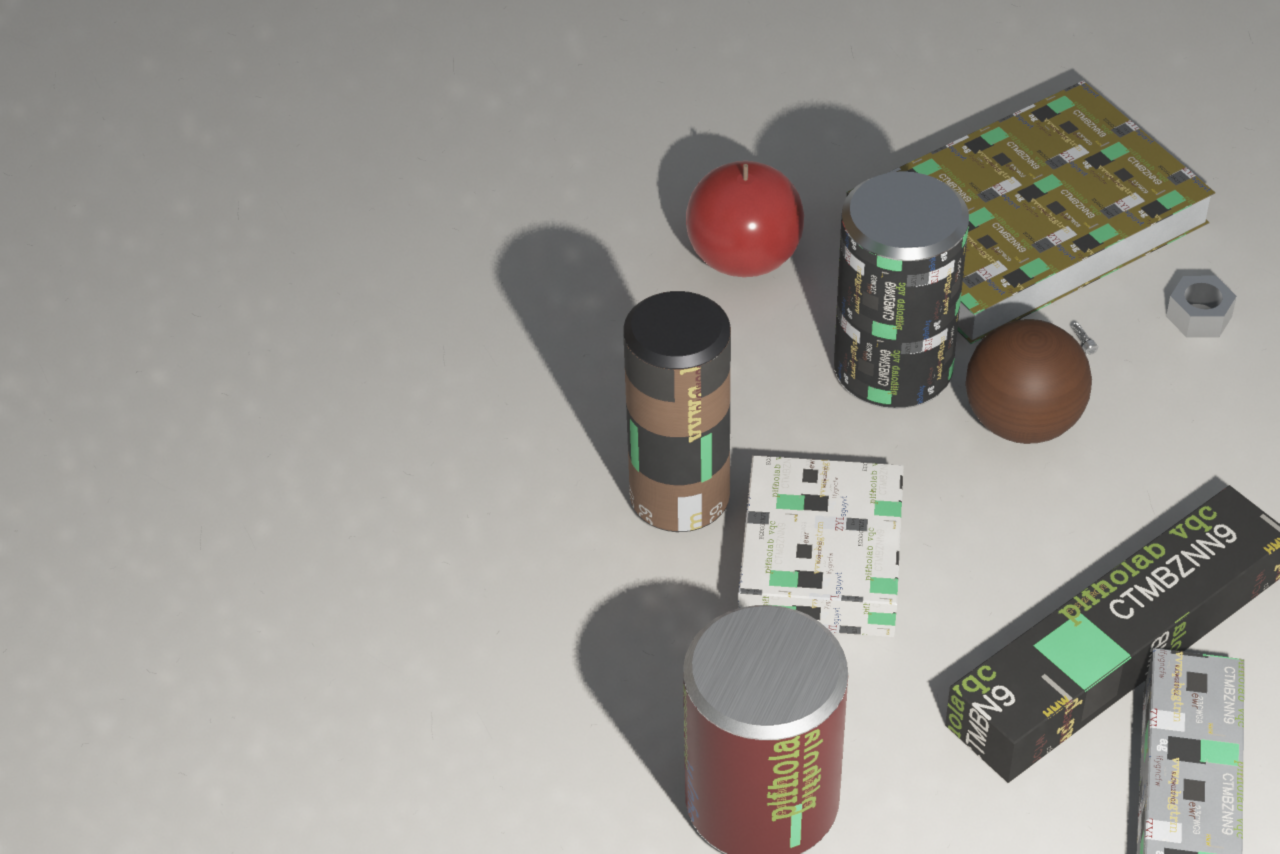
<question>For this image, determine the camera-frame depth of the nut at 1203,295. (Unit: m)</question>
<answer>1.39 metres</answer>
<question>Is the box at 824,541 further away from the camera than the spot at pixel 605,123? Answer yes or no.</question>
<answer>No</answer>
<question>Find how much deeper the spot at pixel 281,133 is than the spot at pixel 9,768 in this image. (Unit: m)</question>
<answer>0.31 metres</answer>
